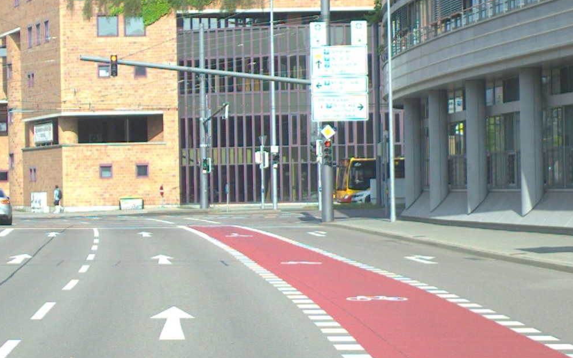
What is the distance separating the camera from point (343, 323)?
806 inches

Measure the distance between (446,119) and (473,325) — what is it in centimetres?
4440

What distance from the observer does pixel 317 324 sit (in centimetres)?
2024

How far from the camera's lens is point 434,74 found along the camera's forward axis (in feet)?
209

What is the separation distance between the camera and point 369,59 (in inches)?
3036

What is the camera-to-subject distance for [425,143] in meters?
70.3

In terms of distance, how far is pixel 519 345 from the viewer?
18.0 m

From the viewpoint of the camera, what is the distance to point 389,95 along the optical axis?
252 ft

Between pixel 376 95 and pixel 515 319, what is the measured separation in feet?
184

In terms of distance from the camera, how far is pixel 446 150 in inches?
2531

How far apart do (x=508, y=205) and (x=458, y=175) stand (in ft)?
26.6

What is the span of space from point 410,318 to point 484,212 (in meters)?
37.3

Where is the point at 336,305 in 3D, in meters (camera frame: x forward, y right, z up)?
(23.20, 0.59, -1.48)

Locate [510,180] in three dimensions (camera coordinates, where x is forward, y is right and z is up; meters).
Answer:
(58.72, 6.66, -0.06)

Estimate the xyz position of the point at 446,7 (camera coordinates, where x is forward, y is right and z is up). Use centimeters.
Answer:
(6301, 511, 543)

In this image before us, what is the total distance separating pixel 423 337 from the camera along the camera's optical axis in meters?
18.7

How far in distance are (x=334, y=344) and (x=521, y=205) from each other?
37298mm
